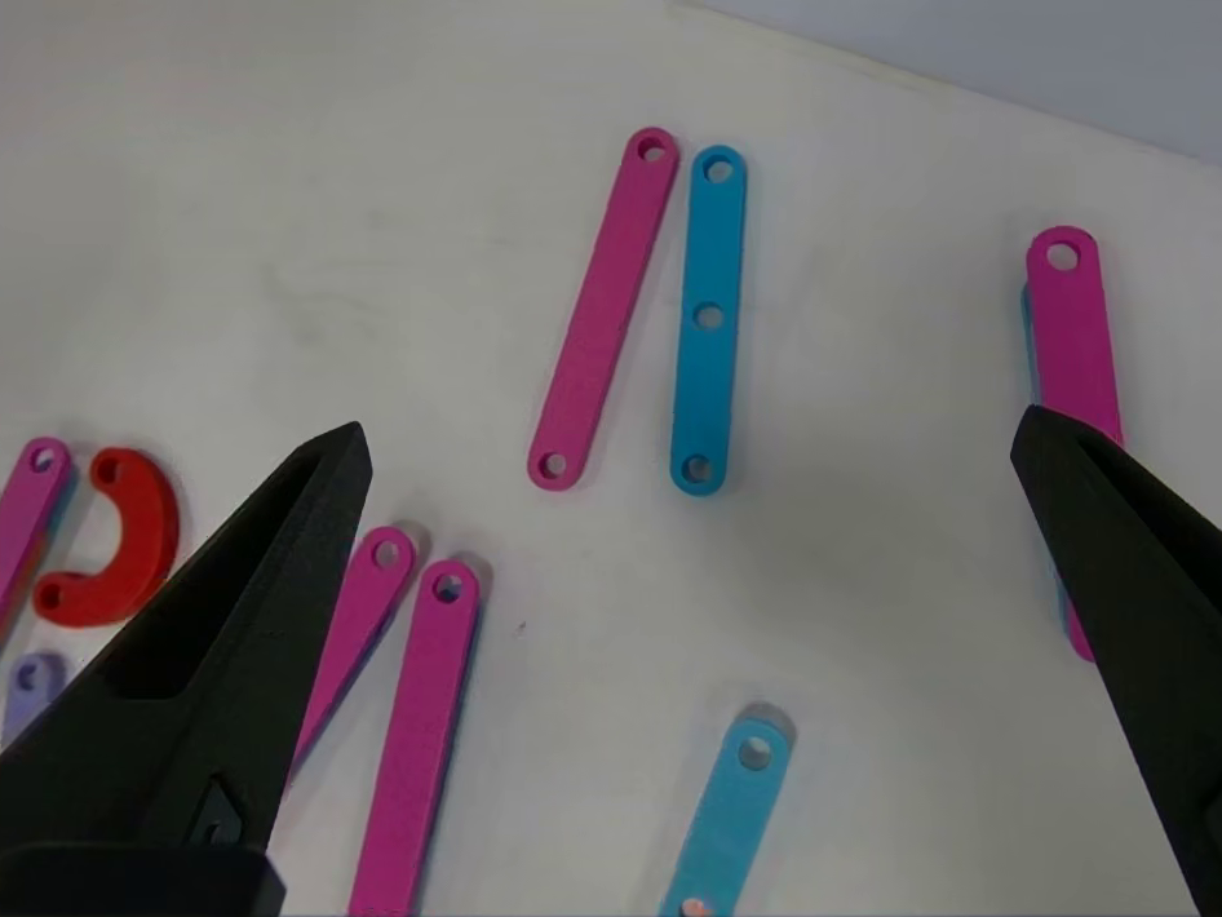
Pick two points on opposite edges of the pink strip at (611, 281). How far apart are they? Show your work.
Physical span ≈ 12.8 cm
Endpoints: (547, 489), (659, 129)
Apparent span = √((659 - 547)² + (489 - 129)²) = 377 px
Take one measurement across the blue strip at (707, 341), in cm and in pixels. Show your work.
Physical span ≈ 11.8 cm
Endpoints: (696, 495), (722, 146)
Apparent span = √((722 - 696)² + (495 - 146)²) = 350 px
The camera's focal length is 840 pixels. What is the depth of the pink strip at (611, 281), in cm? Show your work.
Depth = focal length × physical span / apparent span = 840 × 12.8 / 377 = 28.5 cm
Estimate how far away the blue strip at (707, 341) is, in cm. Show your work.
Depth = focal length × physical span / apparent span = 840 × 11.8 / 350 = 28.3 cm
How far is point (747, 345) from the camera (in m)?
0.280
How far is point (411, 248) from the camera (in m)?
0.307
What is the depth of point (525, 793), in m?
0.271
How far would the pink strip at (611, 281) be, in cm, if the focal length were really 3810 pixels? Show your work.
Depth = focal length × physical span / apparent span = 3810 × 12.8 / 377 = 129.4 cm
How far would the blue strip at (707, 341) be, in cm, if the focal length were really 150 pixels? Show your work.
Depth = focal length × physical span / apparent span = 150 × 11.8 / 350 = 5.1 cm
